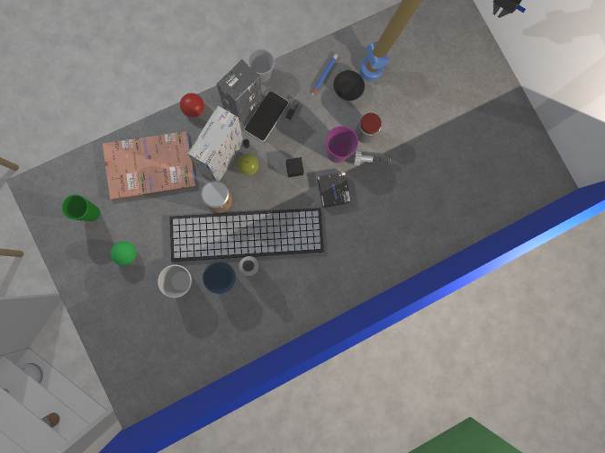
Let me know the depth of the box at <217, 144>. I need it in meters. -> 1.16m.
Work out how far the bottle at <248, 266> is from the camera's viewpoint. I need it in meters. -> 1.23m.
Kindly provide the distance between the bottle at <248, 266> and the cup at <219, 277>. I need it in meters. -> 0.15m.
Estimate the camera's range to the cup at <219, 277>. I need it in meters. -> 1.34m.
From where this photo was taken, how far away is the surface at <246, 84> (meters)? -> 1.23m.
